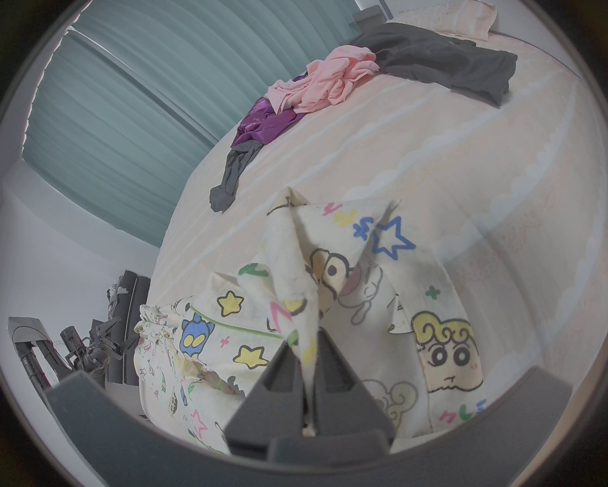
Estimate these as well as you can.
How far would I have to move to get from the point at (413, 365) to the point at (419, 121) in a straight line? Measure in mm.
Estimated: 211 mm.
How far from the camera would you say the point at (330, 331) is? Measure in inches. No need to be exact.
4 in from the camera.
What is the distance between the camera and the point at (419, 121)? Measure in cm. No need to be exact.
It's roughly 12 cm from the lens.
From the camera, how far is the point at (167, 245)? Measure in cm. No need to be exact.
The camera is 52 cm from the point at (167, 245).
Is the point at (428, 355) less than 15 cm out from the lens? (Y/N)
Y.
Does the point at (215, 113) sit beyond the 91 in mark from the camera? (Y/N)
N.
